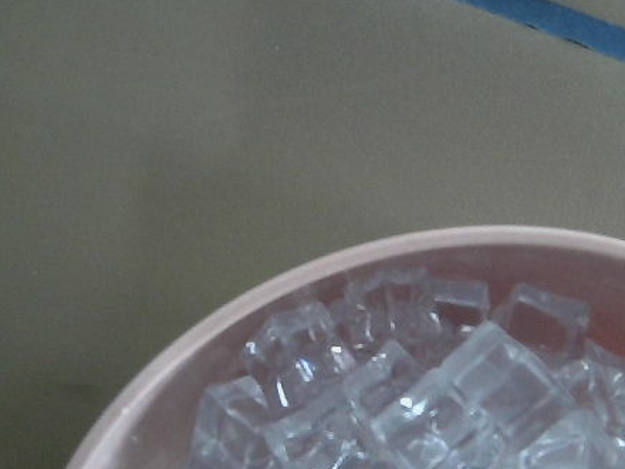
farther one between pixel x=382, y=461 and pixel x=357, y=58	pixel x=357, y=58
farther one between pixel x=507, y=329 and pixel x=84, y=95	pixel x=84, y=95
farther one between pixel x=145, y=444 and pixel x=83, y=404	pixel x=83, y=404
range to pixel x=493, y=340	168 millimeters
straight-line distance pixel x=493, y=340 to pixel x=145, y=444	93 millimeters
